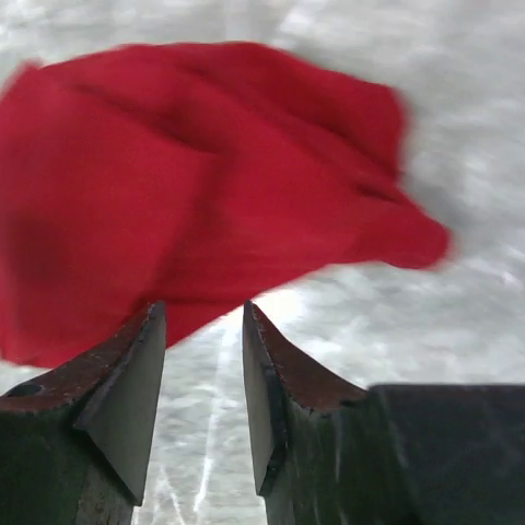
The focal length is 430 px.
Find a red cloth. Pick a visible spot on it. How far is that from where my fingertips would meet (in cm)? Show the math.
Where the fingertips would meet: pixel (202, 313), depth ≈ 14.9 cm
Red cloth: pixel (190, 175), depth ≈ 20.7 cm
Ahead = object depth − fingertip depth = 20.7 − 14.9 = 5.8 cm
Right of the fingertips ≈ -0.8 cm
Down from the fingertips ≈ -5.9 cm
Distance = √(ahead² + right² + down²) = √(5.8² + (-0.8)² + (-5.9)²) = 8.3 cm
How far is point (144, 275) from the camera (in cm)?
23.6
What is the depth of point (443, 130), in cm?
23.3
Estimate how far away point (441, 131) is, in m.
0.23
